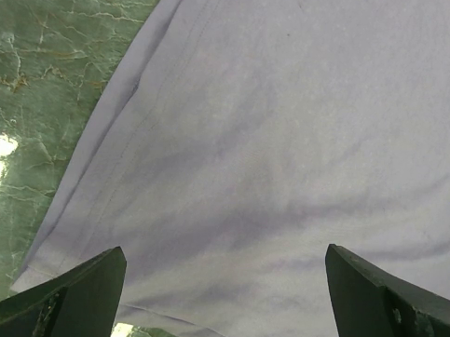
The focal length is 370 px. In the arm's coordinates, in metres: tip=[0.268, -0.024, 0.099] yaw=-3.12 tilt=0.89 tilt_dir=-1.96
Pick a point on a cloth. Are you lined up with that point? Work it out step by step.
Cloth: pixel (295, 120)
Going straight down, the gripper lands at: (163, 230)
Offset right in the picture ≈ 0.099 m
Offset up in the picture ≈ 0.073 m
Picture right, in the arm's axes = (cos(yaw), sin(yaw)) = (cos(-3.12), sin(-3.12)) = (-1.000, -0.022)
Picture up, in the arm's axes = (-sin(yaw), cos(yaw)) = (0.022, -1.000)
Move = offset right · picture right + offset up · picture up = 0.099 · (-1.000, -0.022) + 0.073 · (0.022, -1.000) = (-0.097, -0.075) m
Goal = tip + move = (0.268, -0.024) + (-0.097, -0.075) = (0.171, -0.099) m
Length of the move = √((-0.097)² + (-0.075)²) = 0.123 m
Lined up (within 0.02 m)? 0.123 ≥ 0.02, so no
